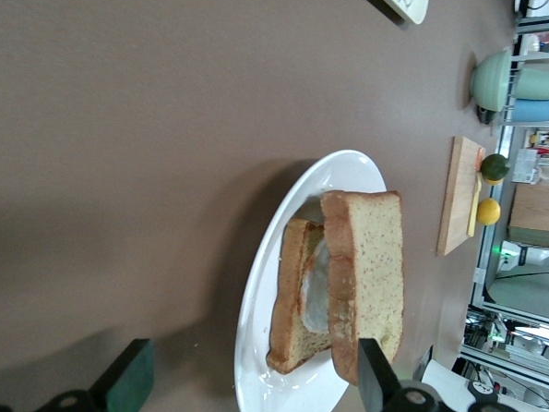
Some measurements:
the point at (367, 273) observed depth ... 23.7 centimeters.
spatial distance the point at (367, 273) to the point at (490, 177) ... 79.6 centimeters.
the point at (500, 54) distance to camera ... 68.1 centimeters.
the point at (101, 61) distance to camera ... 14.2 centimeters.
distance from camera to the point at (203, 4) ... 17.7 centimeters.
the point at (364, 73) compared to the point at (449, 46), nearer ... The point at (364, 73).
